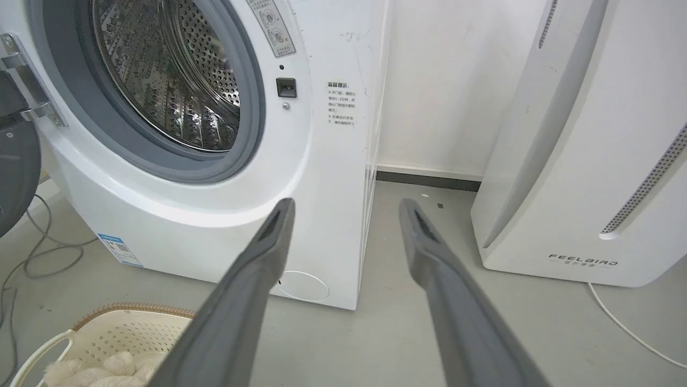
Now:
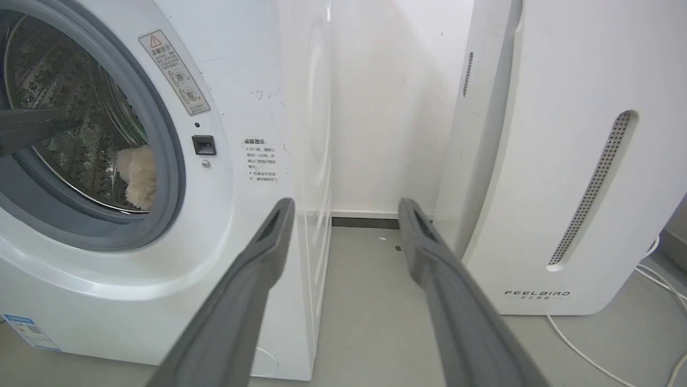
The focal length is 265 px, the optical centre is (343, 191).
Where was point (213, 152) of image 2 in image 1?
[294, 95]
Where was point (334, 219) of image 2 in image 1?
[378, 173]
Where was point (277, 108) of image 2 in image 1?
[364, 51]
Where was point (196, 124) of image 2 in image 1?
[281, 67]
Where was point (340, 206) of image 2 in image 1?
[385, 160]
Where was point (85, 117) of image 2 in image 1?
[153, 62]
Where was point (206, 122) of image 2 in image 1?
[291, 65]
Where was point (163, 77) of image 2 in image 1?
[253, 17]
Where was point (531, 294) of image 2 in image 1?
[576, 260]
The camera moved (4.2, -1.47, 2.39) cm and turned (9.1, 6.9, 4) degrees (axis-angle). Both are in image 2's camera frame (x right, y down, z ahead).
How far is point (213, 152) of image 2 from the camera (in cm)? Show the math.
Same point in image 1: (294, 95)
Lens distortion: small
Without the rotation = (294, 95) rotated by (-9.1, -6.9, -4) degrees = (258, 143)
Shift in x = 258 - 213 = 45 px
Pixels from centre = 258 - 343 = -85 px
Depth = (focal length * move right - pixels from centre * move ahead) / shift = (265 * 4.2 - (-85) * 2.39) / 45 = (1113 - (-203.15)) / 45 = 1316.15 / 45 = 29.2 cm
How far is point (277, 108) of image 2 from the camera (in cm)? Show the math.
Same point in image 1: (364, 51)
Lens distortion: small
Without the rotation = (364, 51) rotated by (-9.1, -6.9, -4) degrees = (324, 101)
Shift in x = 324 - 277 = 47 px
Pixels from centre = 324 - 343 = -19 px
Depth = (focal length * move right - pixels from centre * move ahead) / shift = (265 * 4.2 - (-19) * 2.39) / 47 = (1113 - (-45.41)) / 47 = 1158.41 / 47 = 24.6 cm
